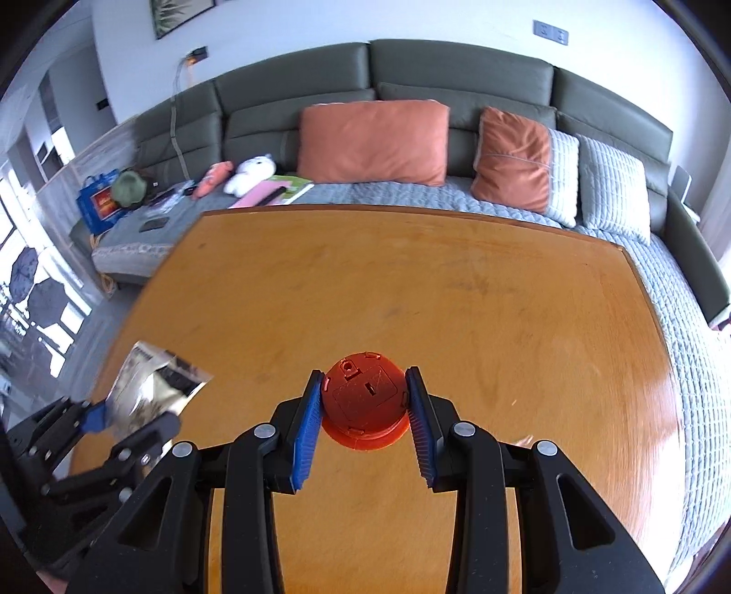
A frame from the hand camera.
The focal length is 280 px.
Let me know how far beyond the spot located at (363,402) the table located at (457,297) sits along the viewing direction. In centimetres, please.
17.6 centimetres
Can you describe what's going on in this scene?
A black gripper holds a red object above a large brown wooden surface in what looks like a living room. Behind it, a dark sofa with quilted covers runs along the wall, with orange and pale cushions on it. Soft toys, a blue bag and other small items sit at the sofa's left end, and another gripper on the left holds something shiny and silvery.
If I'm looking through this camera, how far away is the spot at pixel (517,315)? In centimetres, please.
25.6 centimetres
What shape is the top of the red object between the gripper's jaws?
Its top is round, like a disc.
The spot at pixel (355,195) is further than the spot at pixel (464,398) by how much? In centimetres, please.
66.5 centimetres
Straight-line distance, the spot located at (363,402) to the table located at (457,297)? In centimetres, please.
20.4 centimetres
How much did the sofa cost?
The photo can't tell its price.
